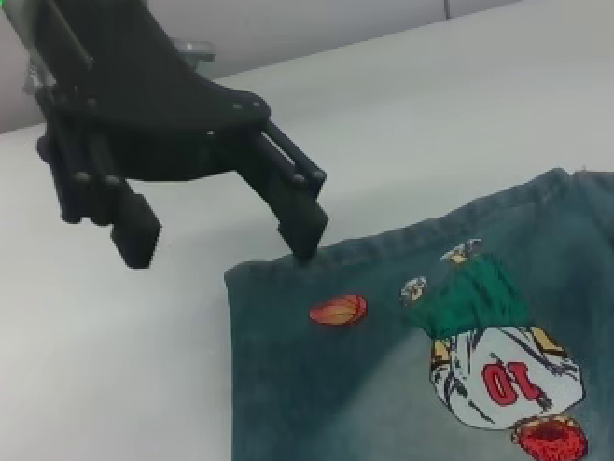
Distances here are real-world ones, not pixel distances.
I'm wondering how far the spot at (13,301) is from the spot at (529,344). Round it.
It comes to 28 cm.
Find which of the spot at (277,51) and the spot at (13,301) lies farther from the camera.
That's the spot at (277,51).
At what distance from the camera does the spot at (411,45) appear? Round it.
I'd estimate 84 cm.
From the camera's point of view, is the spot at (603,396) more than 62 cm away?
No.
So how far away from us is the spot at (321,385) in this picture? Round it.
The spot at (321,385) sits about 48 cm away.
